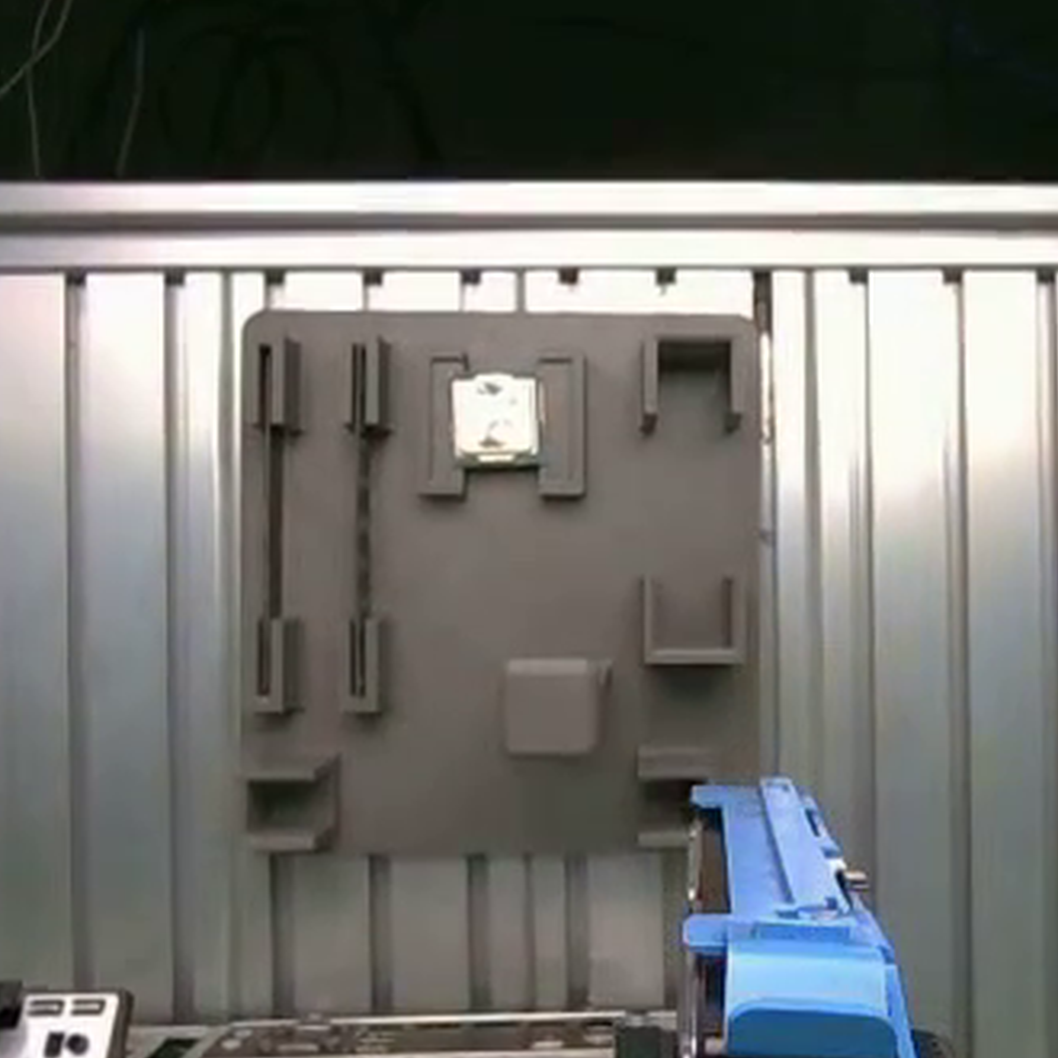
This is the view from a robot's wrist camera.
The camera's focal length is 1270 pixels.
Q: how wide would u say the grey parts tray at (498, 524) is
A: My estimate is 201 mm.
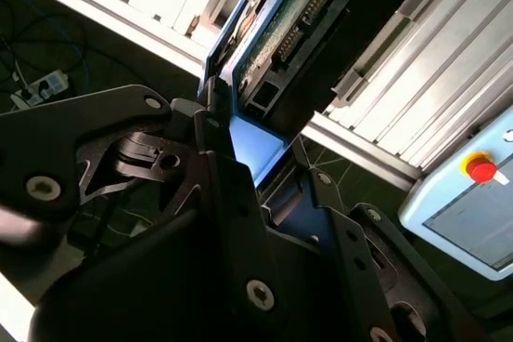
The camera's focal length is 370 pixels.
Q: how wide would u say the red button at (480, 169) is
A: My estimate is 30 mm.
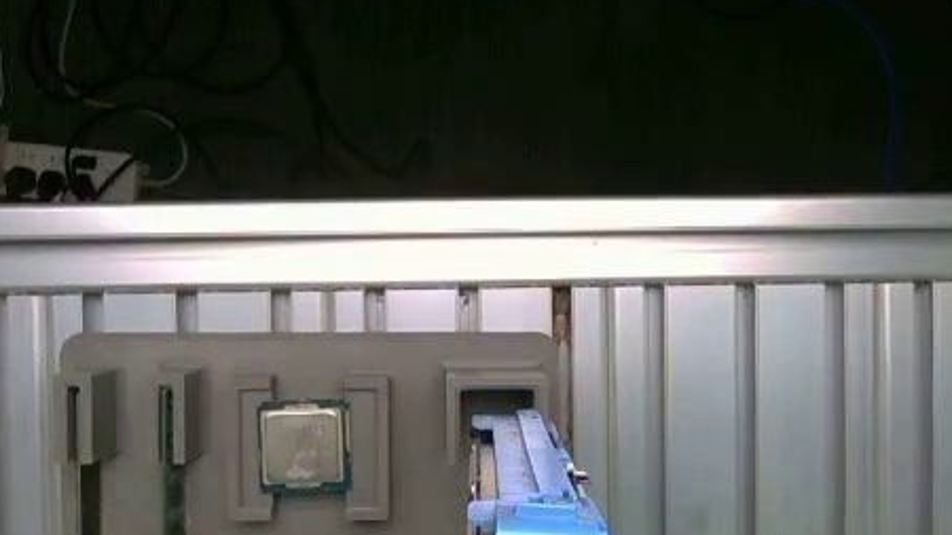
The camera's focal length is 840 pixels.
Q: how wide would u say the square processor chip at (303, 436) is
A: My estimate is 35 mm.
